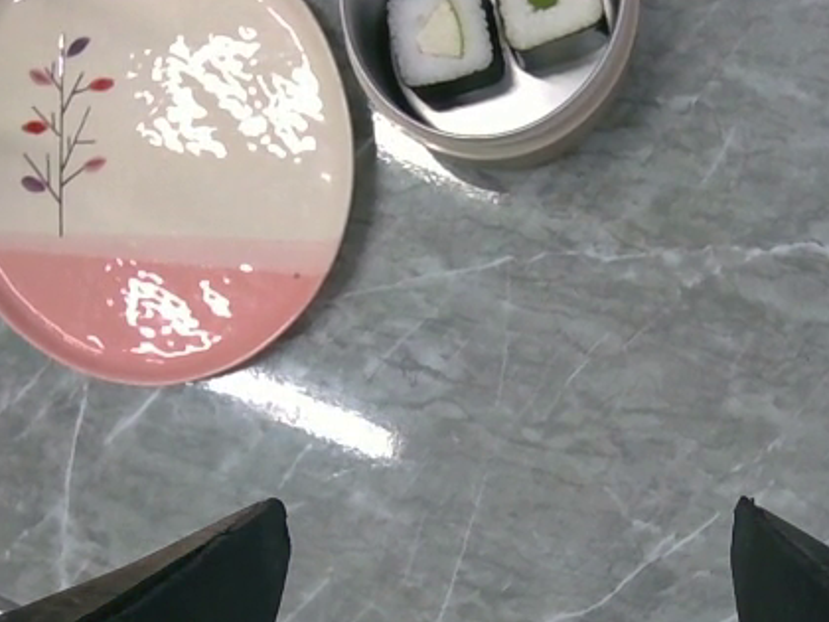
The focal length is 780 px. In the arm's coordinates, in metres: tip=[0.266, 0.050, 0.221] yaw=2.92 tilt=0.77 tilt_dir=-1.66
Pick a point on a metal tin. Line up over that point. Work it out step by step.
Metal tin: at (563, 117)
Where the gripper would land: (585, 410)
Gap right in the image ≈ -0.005 m
Gap up in the image ≈ 0.118 m
Image right, in the arm's axes = (cos(yaw), sin(yaw)) = (cos(2.92), sin(2.92)) = (-0.976, 0.220)
Image up, in the arm's axes = (-sin(yaw), cos(yaw)) = (-0.220, -0.976)
Move = gap right × image right + gap up × image up = -0.005 × (-0.976, 0.220) + 0.118 × (-0.220, -0.976) = (-0.021, -0.116) m
Goal = tip + move = (0.266, 0.050) + (-0.021, -0.116) = (0.245, -0.066) m
Length of the move = √((-0.021)² + (-0.116)²) = 0.118 m
Lined up to begin with (within 0.02 m)? 0.118 ≥ 0.02, so no
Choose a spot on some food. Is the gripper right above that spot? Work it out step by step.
Food: at (441, 22)
Where the gripper would land: (585, 410)
Gap right in the image ≈ -0.057 m
Gap up in the image ≈ 0.161 m
Image right, in the arm's axes = (cos(yaw), sin(yaw)) = (cos(2.92), sin(2.92)) = (-0.976, 0.220)
Image up, in the arm's axes = (-sin(yaw), cos(yaw)) = (-0.220, -0.976)
Move = gap right × image right + gap up × image up = -0.057 × (-0.976, 0.220) + 0.161 × (-0.220, -0.976) = (0.020, -0.170) m
Goal = tip + move = (0.266, 0.050) + (0.020, -0.170) = (0.286, -0.120) m
Length of the move = √(0.020² + (-0.170)²) = 0.171 m
Lined up (within 0.02 m)? 0.171 ≥ 0.02, so no
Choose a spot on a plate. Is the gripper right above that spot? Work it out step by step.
Plate: at (147, 153)
Where the gripper would land: (585, 410)
Gap right in the image ≈ -0.203 m
Gap up in the image ≈ 0.120 m
Image right, in the arm's axes = (cos(yaw), sin(yaw)) = (cos(2.92), sin(2.92)) = (-0.976, 0.220)
Image up, in the arm's axes = (-sin(yaw), cos(yaw)) = (-0.220, -0.976)
Move = gap right × image right + gap up × image up = -0.203 × (-0.976, 0.220) + 0.120 × (-0.220, -0.976) = (0.172, -0.162) m
Goal = tip + move = (0.266, 0.050) + (0.172, -0.162) = (0.438, -0.112) m
Length of the move = √(0.172² + (-0.162)²) = 0.236 m
Lined up (within 0.02 m)? 0.236 ≥ 0.02, so no
